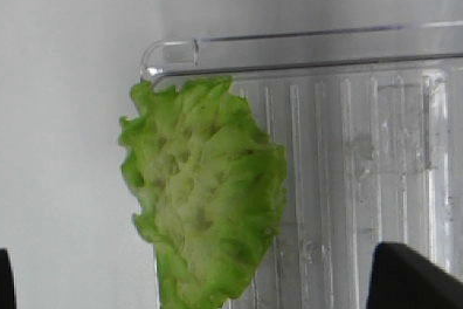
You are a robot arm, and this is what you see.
Looking down the gripper's axis, the fingertips are behind the green lettuce leaf by 4 in.
